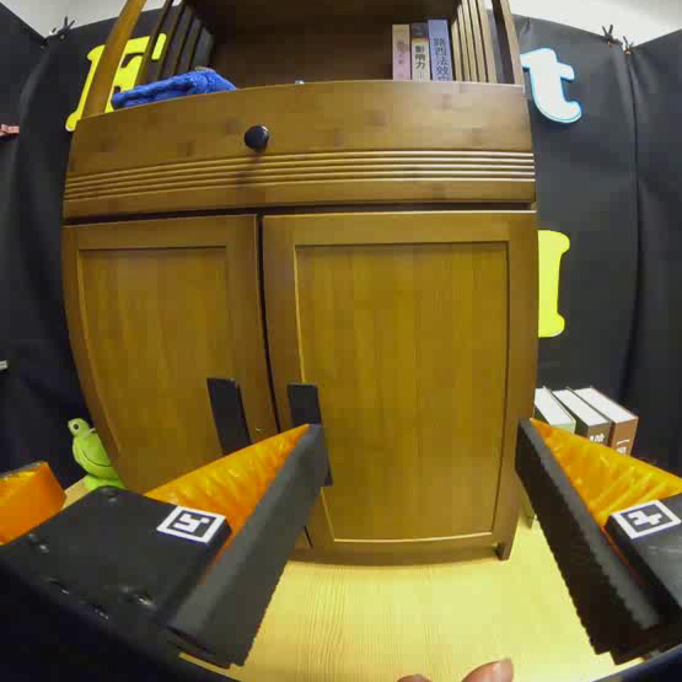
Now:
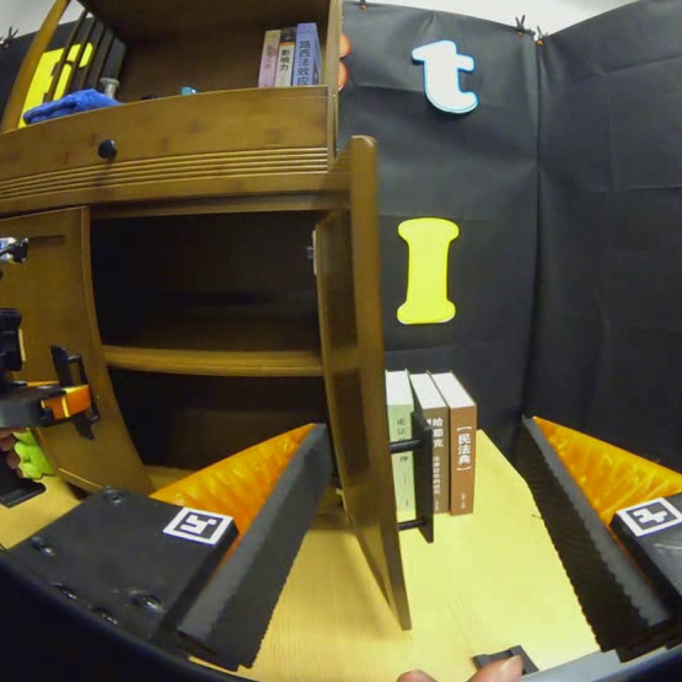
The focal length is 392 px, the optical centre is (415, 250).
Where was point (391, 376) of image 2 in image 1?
[538, 392]
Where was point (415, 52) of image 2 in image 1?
[522, 59]
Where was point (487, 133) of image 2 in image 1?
[588, 143]
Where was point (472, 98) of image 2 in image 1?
[576, 108]
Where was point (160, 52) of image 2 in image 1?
[255, 46]
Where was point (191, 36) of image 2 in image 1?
[291, 29]
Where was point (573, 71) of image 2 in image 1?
[666, 83]
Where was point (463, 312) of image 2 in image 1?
[572, 325]
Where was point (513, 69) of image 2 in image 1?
[607, 79]
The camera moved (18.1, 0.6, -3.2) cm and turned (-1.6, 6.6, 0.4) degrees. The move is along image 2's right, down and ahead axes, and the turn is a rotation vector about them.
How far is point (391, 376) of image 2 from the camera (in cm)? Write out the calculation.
Match in image 1: (538, 392)
Lens distortion: too large to triangulate
Depth ≈ 68.3 cm
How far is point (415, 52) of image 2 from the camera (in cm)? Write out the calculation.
Match in image 1: (522, 59)
Lens distortion: too large to triangulate
Depth ≈ 105.7 cm
